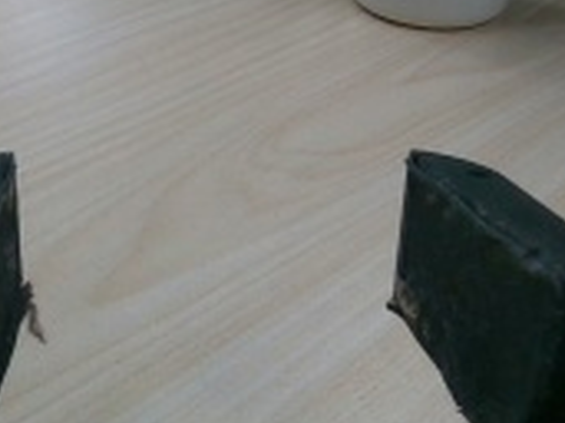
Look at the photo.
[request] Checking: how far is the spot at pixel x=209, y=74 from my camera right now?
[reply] It's roughly 27.4cm from the lens.
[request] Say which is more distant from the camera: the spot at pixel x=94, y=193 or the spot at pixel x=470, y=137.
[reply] The farther one is the spot at pixel x=470, y=137.
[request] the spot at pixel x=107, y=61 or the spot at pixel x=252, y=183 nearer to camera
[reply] It looks like the spot at pixel x=252, y=183 is nearer.
